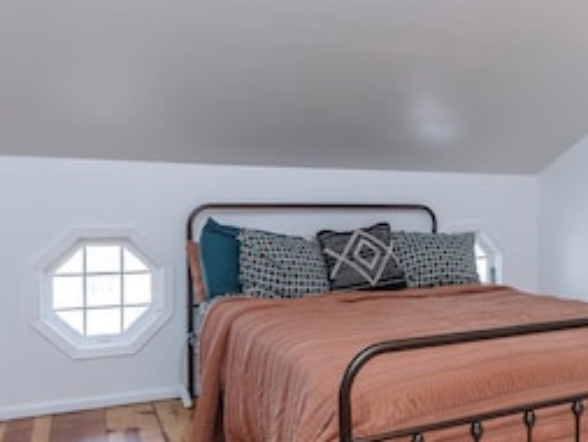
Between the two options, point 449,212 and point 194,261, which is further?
point 449,212

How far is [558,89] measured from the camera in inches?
147

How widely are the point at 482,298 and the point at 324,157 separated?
145 cm

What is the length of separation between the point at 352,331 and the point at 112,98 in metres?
1.74

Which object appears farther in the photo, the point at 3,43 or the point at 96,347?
the point at 96,347

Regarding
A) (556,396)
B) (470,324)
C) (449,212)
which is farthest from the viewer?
(449,212)

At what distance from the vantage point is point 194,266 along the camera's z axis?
12.6 feet

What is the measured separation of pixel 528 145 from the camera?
4362 millimetres

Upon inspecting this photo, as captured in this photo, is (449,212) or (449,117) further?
(449,212)

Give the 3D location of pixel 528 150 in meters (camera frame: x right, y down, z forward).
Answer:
(1.66, -0.50, 4.43)

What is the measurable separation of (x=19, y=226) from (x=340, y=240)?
1.72 meters

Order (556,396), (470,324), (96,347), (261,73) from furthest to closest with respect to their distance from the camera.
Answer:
(96,347), (261,73), (470,324), (556,396)

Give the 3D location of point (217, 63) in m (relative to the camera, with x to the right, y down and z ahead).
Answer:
(-0.33, -0.73, 3.22)

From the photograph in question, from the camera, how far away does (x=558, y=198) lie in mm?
4631

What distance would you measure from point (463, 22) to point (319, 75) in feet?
2.50

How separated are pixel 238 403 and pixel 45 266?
5.47 ft

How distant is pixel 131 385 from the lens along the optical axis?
395 cm

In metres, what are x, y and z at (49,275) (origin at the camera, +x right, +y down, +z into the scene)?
(-1.30, 0.31, 3.91)

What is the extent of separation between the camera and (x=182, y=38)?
3.05m

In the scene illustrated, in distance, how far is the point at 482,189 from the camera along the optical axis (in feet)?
15.7

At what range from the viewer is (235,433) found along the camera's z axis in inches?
106

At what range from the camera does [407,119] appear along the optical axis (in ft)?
12.6

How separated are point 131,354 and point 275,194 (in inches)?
50.0
